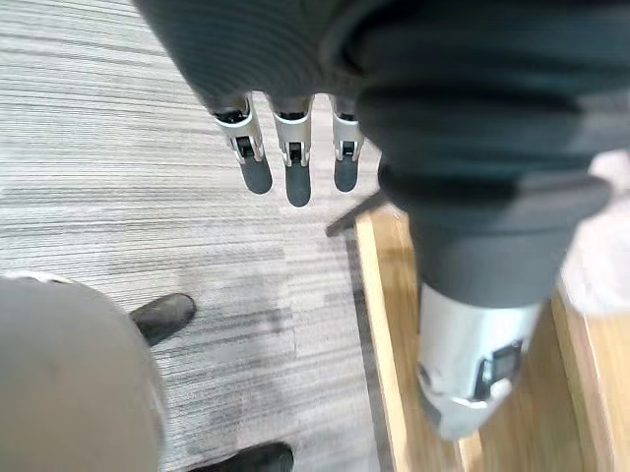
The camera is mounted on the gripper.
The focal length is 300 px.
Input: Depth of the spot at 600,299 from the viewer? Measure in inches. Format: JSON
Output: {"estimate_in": 8.3}
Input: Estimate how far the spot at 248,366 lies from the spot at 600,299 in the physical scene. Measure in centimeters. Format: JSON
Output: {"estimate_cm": 48.3}
